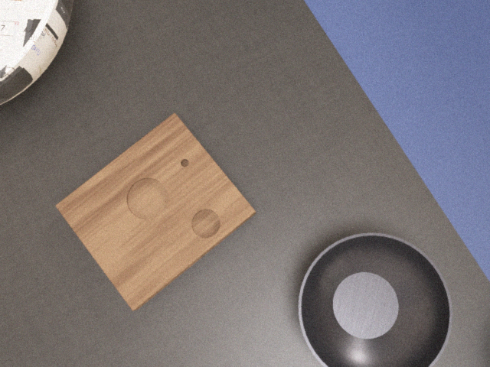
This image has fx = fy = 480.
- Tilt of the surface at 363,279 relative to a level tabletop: 0°
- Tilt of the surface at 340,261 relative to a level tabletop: 38°
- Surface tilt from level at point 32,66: 84°
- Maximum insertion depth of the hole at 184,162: 0.2 inches
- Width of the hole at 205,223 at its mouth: 0.8 inches
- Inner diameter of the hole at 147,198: 1.2 inches
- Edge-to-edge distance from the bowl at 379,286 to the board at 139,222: 2.1 inches
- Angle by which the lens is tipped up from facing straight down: 10°
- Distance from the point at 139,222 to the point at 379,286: 7.0 inches
